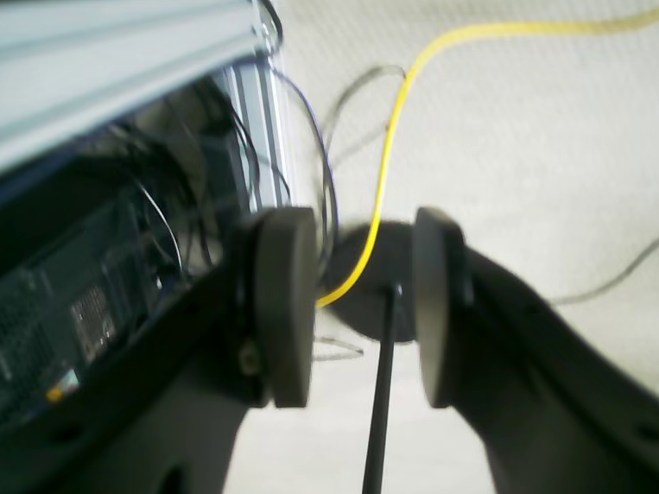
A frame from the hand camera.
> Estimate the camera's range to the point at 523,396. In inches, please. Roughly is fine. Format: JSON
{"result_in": 3}
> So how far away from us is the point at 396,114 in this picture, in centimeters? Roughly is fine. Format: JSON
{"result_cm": 60}
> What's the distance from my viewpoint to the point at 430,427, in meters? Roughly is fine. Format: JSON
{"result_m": 0.85}
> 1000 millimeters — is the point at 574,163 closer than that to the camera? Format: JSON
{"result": true}
